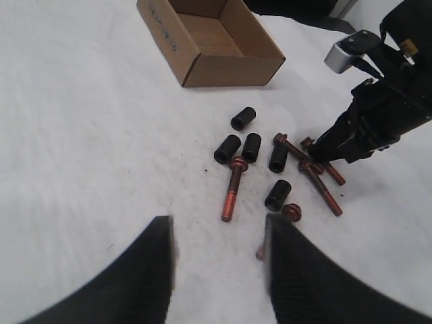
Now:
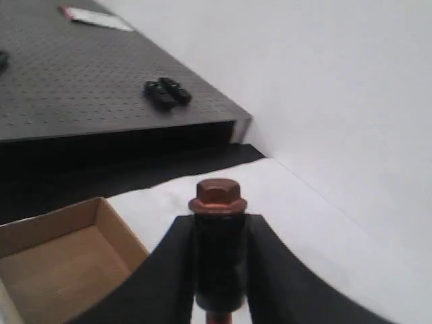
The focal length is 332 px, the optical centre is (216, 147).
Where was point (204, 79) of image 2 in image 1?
out of view
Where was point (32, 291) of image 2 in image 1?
[186, 37]
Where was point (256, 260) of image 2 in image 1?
on the gripper
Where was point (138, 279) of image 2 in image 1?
on the gripper
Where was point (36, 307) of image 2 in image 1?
[190, 46]
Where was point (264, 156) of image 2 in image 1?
hidden
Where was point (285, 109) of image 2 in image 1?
out of view
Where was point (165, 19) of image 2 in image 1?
out of view
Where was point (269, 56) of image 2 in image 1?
out of view
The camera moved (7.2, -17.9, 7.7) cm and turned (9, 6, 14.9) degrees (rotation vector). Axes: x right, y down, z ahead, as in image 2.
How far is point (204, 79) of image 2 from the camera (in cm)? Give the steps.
In image 1: out of view, so can't triangulate
Depth ≈ 79.6 cm
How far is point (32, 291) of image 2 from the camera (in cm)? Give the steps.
In image 1: (186, 37)
Lens distortion: small
Without the rotation = (186, 37) rotated by (-9, -6, -14.9) degrees = (132, 106)
Disparity in y = 106 - 291 = -185 px
Pixels from centre = 106 - 147 = -41 px
Depth = (focal length × move down - pixels from centre × move ahead) / disparity = (332 × (-17.9) - (-41) × 7.7) / (-185) = (-5942.8 - (-315.7)) / (-185) = -5627.1 / (-185) = 30.4 cm
